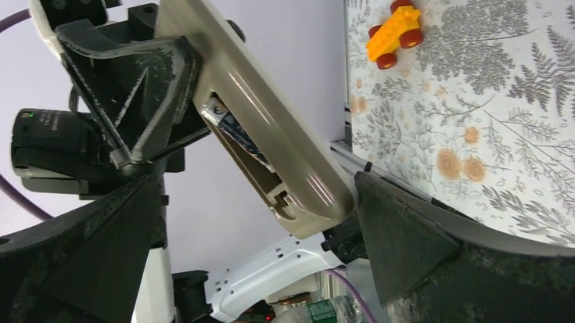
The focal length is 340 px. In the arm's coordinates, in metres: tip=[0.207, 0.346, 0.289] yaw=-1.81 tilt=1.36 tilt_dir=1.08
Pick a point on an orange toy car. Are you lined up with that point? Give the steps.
Orange toy car: pixel (397, 34)
Where the gripper would land, going straight down: (276, 177)
Offset right in the image ≈ -0.280 m (measured parallel to the ground, though from here the point appears right of the landing spot)
Offset up in the image ≈ -0.046 m (measured parallel to the ground, though from here the point appears above the landing spot)
Image right, in the arm's axes = (cos(yaw), sin(yaw)) = (cos(-1.81), sin(-1.81)) = (-0.237, -0.972)
Image up, in the arm's axes = (-sin(yaw), cos(yaw)) = (0.972, -0.237)
Move = offset right * image right + offset up * image up = -0.280 * (-0.237, -0.972) + (-0.046) * (0.972, -0.237) = (0.022, 0.283) m
Goal = tip + move = (0.207, 0.346) + (0.022, 0.283) = (0.229, 0.629) m
Length of the move = sqrt(0.022^2 + 0.283^2) = 0.284 m
Lined up (within 0.02 m)? 0.284 >= 0.02, so no
